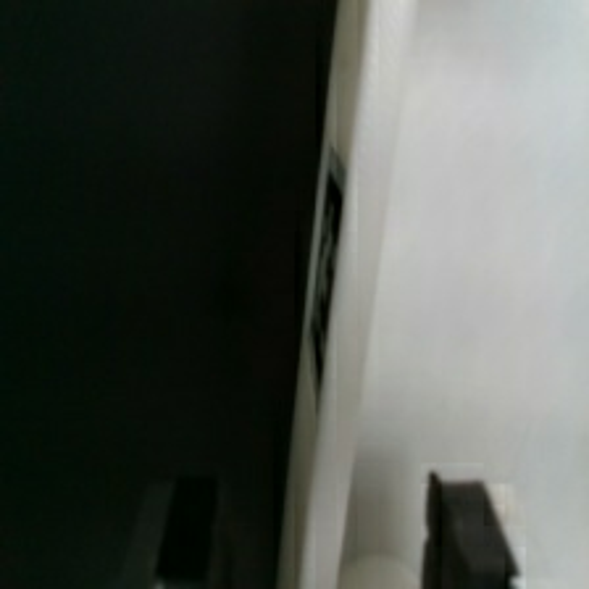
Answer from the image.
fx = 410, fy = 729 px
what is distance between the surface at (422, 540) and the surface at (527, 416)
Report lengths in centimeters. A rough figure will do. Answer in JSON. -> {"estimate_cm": 3}
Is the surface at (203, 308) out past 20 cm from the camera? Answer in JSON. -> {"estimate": false}
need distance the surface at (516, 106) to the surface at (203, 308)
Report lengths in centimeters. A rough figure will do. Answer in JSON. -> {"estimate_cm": 7}
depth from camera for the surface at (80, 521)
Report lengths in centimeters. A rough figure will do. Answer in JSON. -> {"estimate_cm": 10}
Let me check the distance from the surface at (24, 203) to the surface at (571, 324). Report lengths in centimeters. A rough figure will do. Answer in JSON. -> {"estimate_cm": 12}
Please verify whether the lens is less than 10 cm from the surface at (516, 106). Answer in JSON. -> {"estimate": true}
